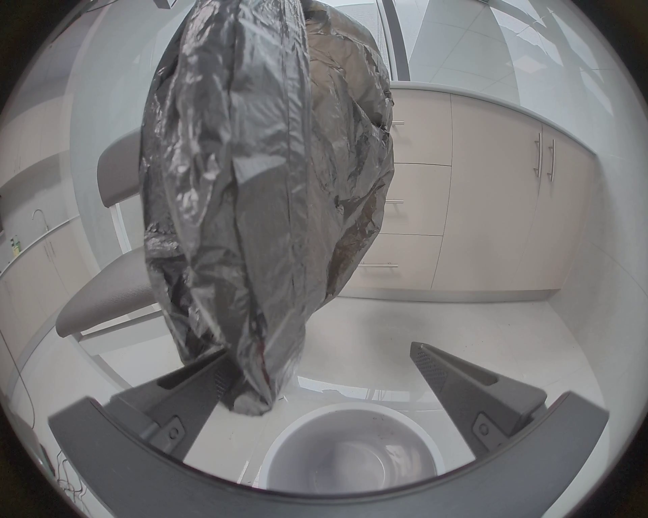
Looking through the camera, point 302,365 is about 52.0 centimeters away.
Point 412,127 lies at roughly 37.9 centimeters from the camera.
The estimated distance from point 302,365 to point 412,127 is 78.9 centimeters.
